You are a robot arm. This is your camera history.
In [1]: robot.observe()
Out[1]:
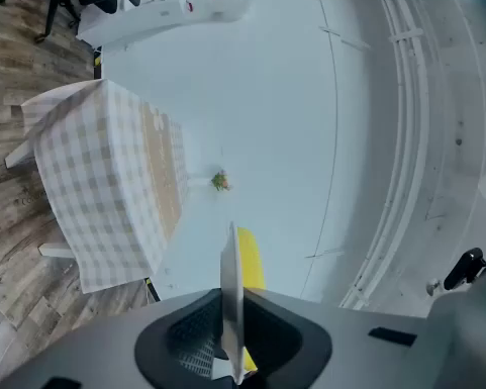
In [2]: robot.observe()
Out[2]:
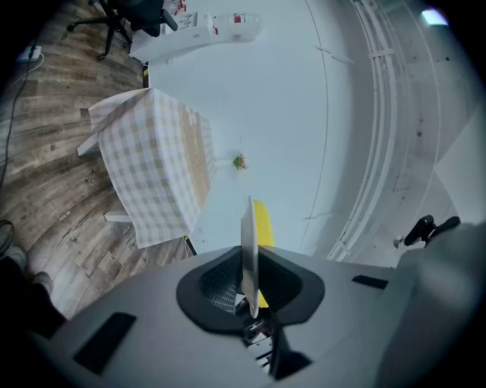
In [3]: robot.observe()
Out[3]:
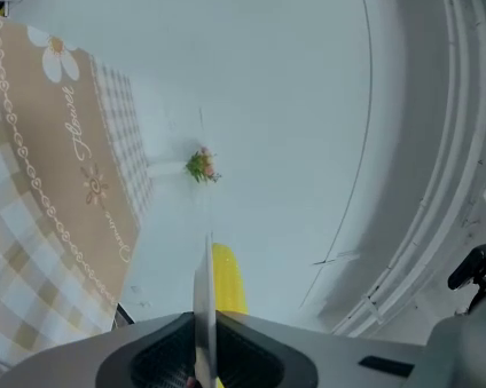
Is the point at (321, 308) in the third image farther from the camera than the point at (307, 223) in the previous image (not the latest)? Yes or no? yes
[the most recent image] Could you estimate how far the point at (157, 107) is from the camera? approximately 0.76 metres
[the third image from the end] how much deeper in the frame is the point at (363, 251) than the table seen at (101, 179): approximately 1.71 metres
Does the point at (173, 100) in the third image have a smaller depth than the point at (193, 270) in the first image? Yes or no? yes
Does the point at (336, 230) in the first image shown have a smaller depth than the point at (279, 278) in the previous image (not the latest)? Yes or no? no
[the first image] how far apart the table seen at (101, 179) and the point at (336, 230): approximately 2.18 metres
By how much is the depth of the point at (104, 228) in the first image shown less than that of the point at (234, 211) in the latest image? 0.76 metres
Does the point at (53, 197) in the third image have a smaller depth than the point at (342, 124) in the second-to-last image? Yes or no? yes
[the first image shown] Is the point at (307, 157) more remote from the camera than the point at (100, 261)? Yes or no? yes
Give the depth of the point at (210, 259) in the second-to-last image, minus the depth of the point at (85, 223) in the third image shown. -0.18 metres
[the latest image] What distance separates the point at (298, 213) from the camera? approximately 1.28 metres
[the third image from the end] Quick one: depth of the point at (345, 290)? approximately 2.29 metres
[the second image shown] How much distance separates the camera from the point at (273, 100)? approximately 1.05 metres
